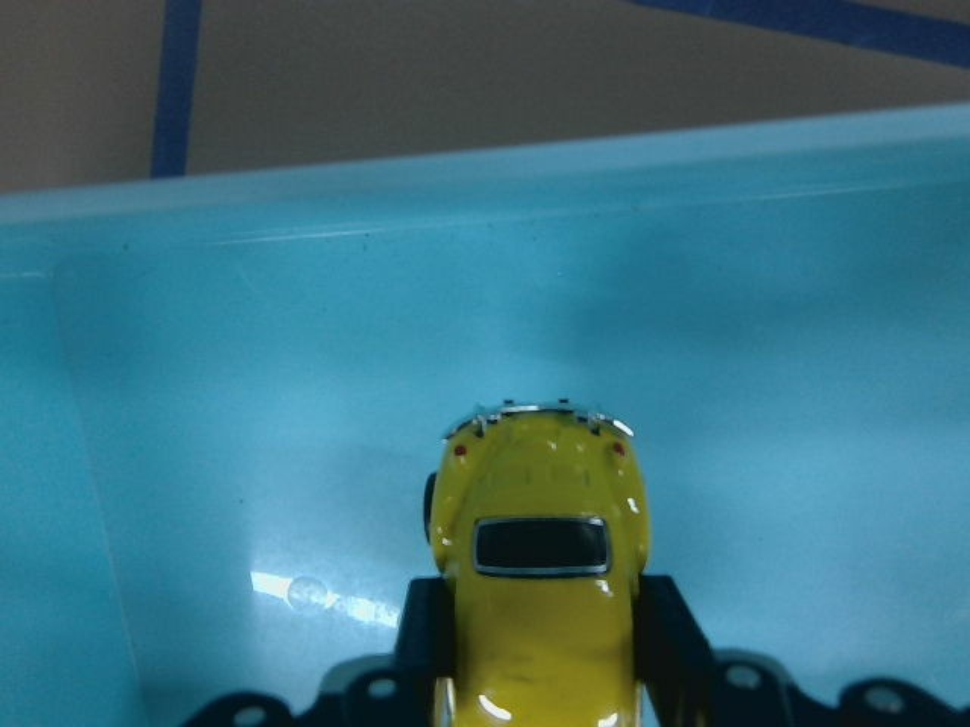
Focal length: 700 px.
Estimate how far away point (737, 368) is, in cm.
19.8
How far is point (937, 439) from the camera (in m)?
0.197
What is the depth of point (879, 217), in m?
0.189
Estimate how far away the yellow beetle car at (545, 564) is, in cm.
14.9
